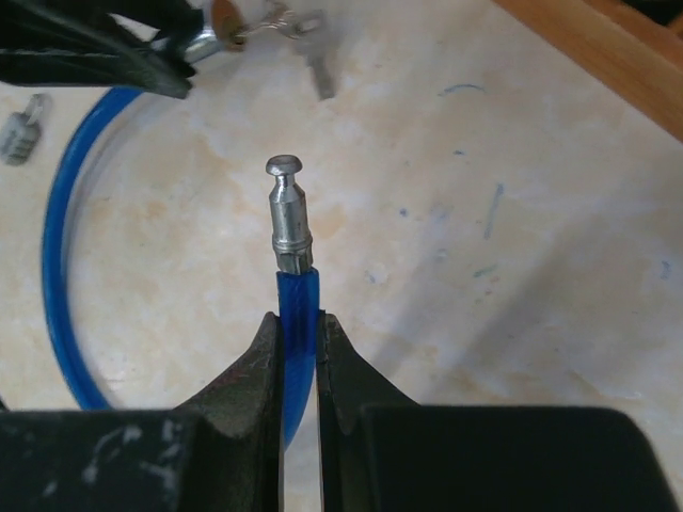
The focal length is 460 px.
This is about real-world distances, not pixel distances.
Question: The point at (619, 283) from the point at (471, 277), distance? Reply in plain English.
Answer: It's about 56 mm.

Question: How far is the point at (101, 134) from where the picture was taken? Reply in plain English.
Answer: It's 283 mm away.

Question: Would you say the point at (148, 78) is behind the point at (91, 396), depth-wise, from the camera's view?
Answer: no

